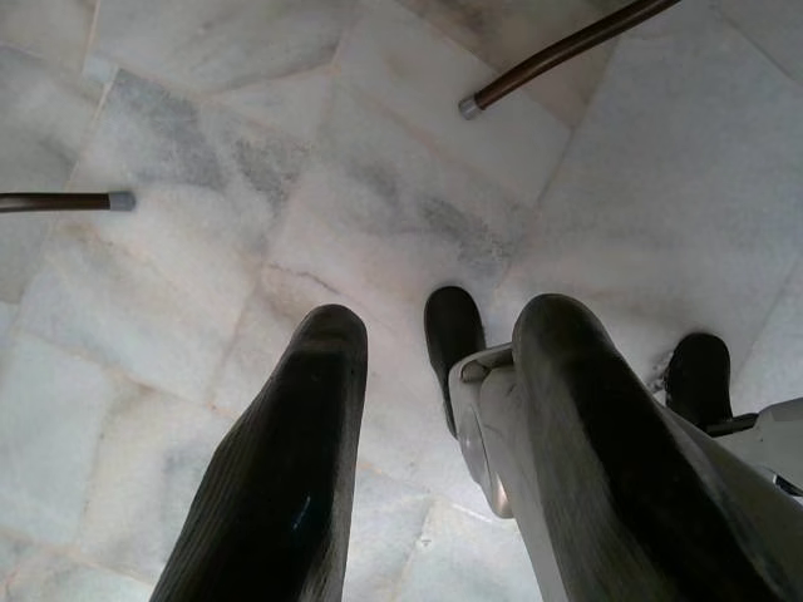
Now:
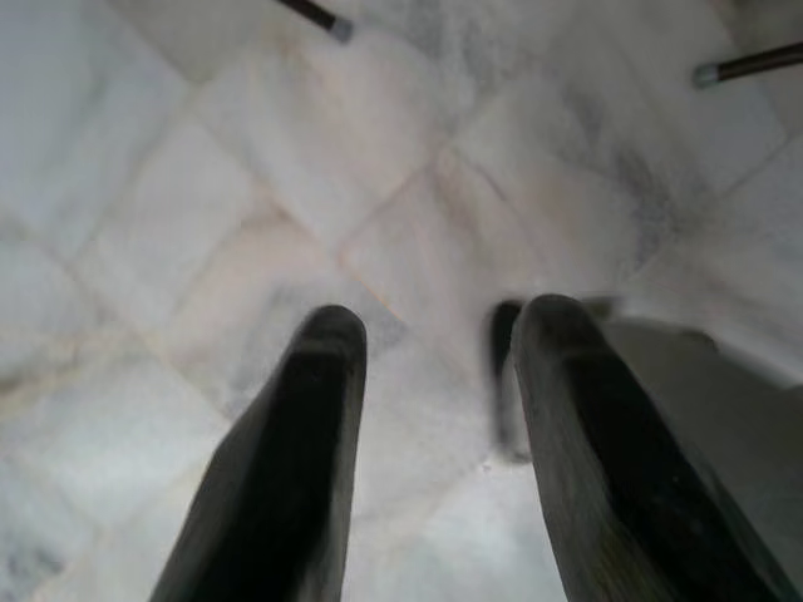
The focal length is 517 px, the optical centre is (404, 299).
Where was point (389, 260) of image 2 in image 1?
[257, 389]
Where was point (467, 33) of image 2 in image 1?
[239, 154]
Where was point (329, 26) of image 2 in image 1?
[107, 205]
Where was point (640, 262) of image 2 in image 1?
[486, 298]
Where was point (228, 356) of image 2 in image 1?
[150, 536]
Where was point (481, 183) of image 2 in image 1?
[310, 286]
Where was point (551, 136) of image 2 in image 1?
[355, 216]
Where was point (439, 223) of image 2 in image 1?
[288, 338]
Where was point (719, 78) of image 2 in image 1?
[480, 107]
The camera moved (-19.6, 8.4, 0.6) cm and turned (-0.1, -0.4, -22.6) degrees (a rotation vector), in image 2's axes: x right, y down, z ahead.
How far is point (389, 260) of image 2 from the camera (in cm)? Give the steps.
Match in image 1: (257, 389)
Lens distortion: small
With the camera's turn undone = (257, 389) rotated by (0.1, 0.4, 22.6) degrees = (238, 325)
Parallax in x = 238 - 389 = -151 px
Pixels from centre = 238 - 404 = -166 px
Depth = (focal length × move right - pixels from centre × move ahead) / parallax = (517 × (-19.6) - (-166) × 0.6) / (-151) = (-10133.2 - (-99.6)) / (-151) = -10033.6 / (-151) = 66.4 cm
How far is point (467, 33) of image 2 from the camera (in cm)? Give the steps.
Match in image 1: (239, 154)
Lens distortion: small
With the camera's turn undone = (239, 154) rotated by (0.1, 0.4, 22.6) degrees = (311, 102)
Parallax in x = 311 - 467 = -156 px
Pixels from centre = 311 - 404 = -93 px
Depth = (focal length × move right - pixels from centre × move ahead) / parallax = (517 × (-19.6) - (-93) × 0.6) / (-156) = (-10133.2 - (-55.8)) / (-156) = -10077.4 / (-156) = 64.6 cm
